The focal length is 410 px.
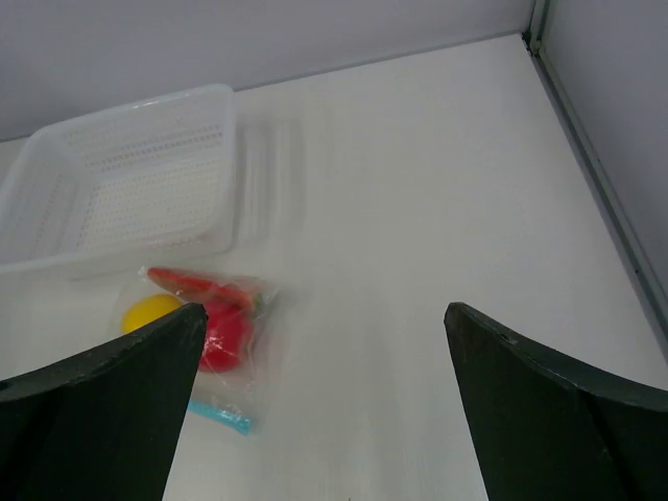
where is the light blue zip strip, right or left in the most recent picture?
left

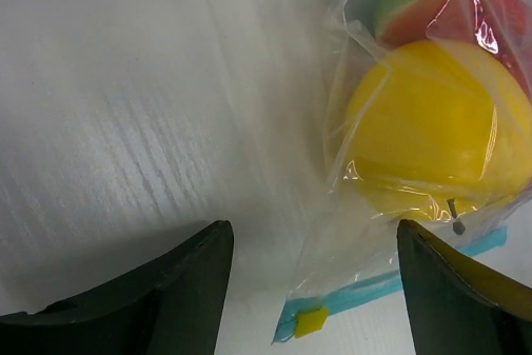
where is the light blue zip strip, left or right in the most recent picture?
right

